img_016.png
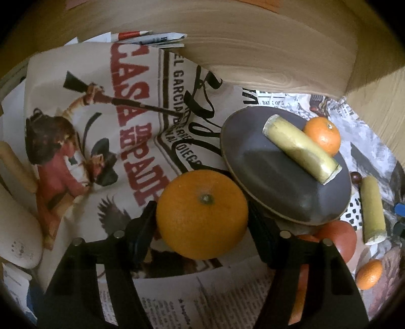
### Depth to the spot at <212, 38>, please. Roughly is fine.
about 202 mm

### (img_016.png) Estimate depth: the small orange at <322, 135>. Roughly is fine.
about 155 mm

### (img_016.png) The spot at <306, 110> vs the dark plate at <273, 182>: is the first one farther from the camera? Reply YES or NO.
YES

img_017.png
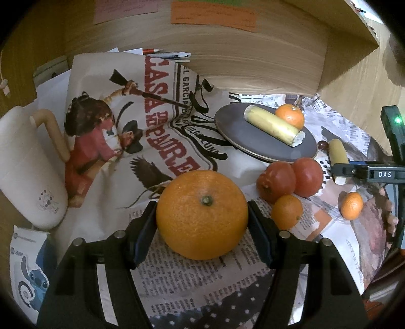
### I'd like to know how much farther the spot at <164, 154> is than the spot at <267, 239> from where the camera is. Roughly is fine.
about 141 mm

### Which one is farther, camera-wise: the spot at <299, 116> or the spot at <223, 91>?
the spot at <223, 91>

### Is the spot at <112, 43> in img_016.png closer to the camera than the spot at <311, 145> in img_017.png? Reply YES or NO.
YES

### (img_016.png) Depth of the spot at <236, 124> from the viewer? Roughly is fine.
about 196 mm

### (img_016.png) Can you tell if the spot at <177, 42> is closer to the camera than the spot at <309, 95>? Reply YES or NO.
YES

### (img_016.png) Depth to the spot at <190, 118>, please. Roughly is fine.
about 215 mm

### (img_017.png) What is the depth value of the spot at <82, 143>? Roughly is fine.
about 177 mm

